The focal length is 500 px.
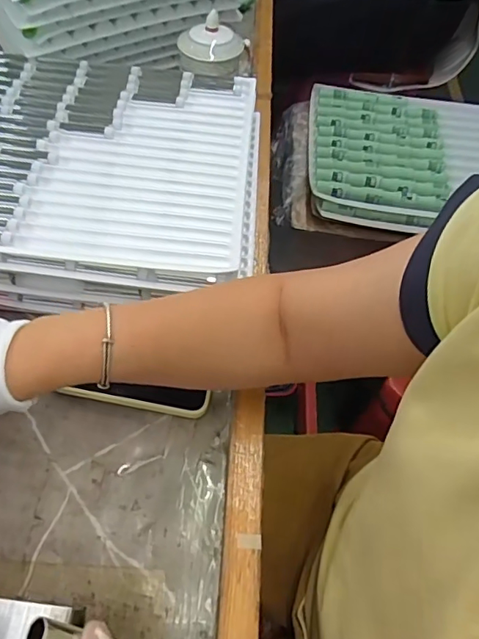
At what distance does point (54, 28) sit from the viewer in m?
0.58

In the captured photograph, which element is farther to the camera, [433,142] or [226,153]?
[433,142]

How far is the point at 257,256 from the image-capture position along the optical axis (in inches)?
21.74

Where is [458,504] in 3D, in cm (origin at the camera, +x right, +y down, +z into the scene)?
(10.0, 8.5, 24.5)

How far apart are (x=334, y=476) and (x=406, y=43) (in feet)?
3.56

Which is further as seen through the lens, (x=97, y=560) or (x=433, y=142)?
(x=433, y=142)

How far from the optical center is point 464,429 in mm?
246

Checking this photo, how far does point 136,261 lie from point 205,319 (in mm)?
101

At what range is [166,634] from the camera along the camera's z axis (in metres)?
0.37

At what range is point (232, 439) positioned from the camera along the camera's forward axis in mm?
438

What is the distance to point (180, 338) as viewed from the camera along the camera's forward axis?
37.4cm

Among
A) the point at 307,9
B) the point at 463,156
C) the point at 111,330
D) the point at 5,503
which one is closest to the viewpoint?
the point at 111,330

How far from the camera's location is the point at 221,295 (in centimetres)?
38.7

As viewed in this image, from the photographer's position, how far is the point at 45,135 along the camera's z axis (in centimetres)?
52.3

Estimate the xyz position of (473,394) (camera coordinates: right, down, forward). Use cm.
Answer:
(10.6, 3.4, 24.1)

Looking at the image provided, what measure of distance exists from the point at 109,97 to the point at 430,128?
670mm

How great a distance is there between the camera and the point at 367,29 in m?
1.15

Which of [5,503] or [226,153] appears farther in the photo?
[226,153]

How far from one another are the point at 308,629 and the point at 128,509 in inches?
7.32

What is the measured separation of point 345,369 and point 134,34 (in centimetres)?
54.4

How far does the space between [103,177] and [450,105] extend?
81.2 cm

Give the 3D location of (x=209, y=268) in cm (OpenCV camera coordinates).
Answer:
(-2.8, -4.6, 44.2)

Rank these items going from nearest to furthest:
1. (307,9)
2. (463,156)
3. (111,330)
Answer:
(111,330), (463,156), (307,9)
